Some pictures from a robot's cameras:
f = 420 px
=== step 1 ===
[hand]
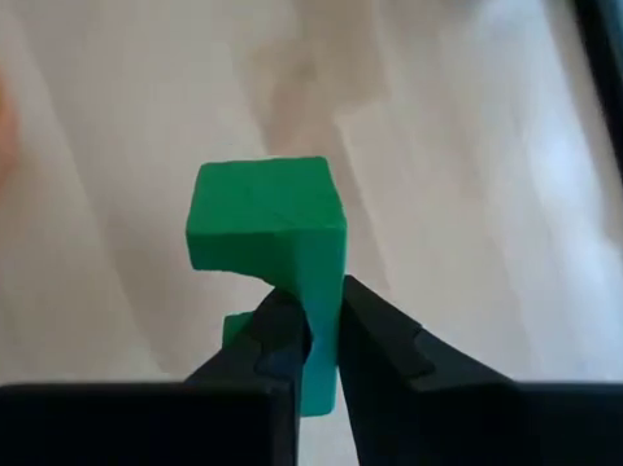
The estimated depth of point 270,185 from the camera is 9.1 centimeters.
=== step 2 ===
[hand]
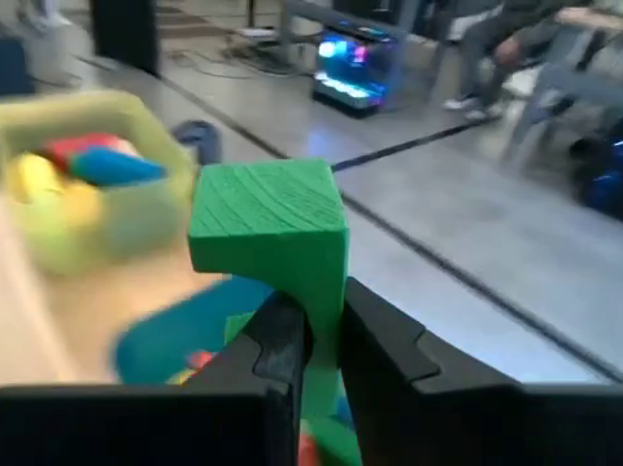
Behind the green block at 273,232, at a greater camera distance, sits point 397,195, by 218.0 centimeters.
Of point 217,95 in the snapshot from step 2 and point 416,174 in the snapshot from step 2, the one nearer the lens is point 416,174 in the snapshot from step 2.
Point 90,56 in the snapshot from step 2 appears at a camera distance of 338.5 centimeters.
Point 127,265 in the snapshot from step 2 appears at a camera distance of 31.0 centimeters.
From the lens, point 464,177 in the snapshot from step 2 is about 255.6 centimeters away.
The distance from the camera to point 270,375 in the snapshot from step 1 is 6.1 centimeters.
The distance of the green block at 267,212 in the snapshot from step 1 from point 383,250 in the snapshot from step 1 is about 18.9 centimeters.
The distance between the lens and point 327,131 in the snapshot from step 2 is 286.5 centimeters.
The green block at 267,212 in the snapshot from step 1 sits 8.4 centimeters from the camera.
